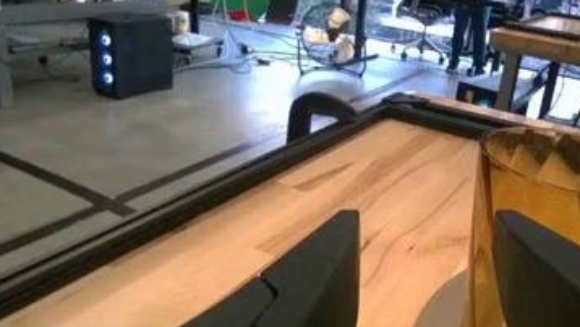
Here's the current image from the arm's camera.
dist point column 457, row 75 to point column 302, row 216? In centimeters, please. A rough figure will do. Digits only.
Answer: 424
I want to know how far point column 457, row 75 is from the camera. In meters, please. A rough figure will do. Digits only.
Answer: 4.40
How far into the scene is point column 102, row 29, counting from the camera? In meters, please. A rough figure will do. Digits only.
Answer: 3.42
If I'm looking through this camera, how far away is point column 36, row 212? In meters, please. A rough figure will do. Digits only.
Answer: 2.20
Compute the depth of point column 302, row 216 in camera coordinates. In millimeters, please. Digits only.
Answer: 503
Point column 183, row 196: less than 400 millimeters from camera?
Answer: no
